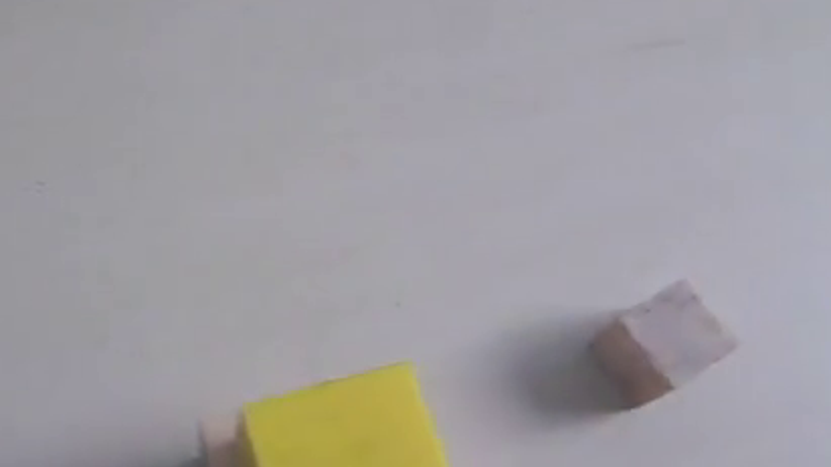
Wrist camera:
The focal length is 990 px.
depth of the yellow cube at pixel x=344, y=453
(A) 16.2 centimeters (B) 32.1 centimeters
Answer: (B)
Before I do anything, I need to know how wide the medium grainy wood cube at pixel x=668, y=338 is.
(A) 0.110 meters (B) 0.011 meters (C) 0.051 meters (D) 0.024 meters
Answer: (C)
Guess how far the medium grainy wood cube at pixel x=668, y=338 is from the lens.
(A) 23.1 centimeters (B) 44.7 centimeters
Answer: (B)
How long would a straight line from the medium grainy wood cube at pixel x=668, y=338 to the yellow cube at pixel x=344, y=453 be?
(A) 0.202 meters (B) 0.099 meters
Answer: (A)
